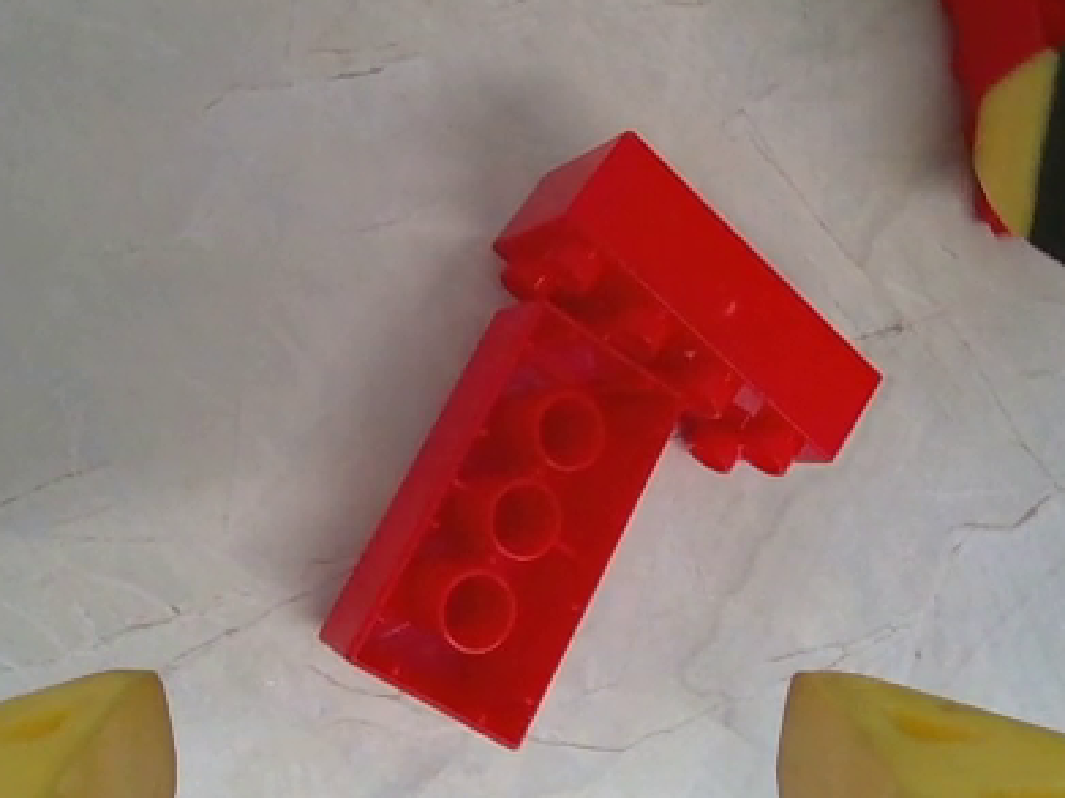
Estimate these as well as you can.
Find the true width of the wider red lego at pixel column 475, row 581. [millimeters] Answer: 35 mm
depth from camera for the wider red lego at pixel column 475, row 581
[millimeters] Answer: 167 mm
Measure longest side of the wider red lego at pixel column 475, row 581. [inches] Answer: 2.5 in
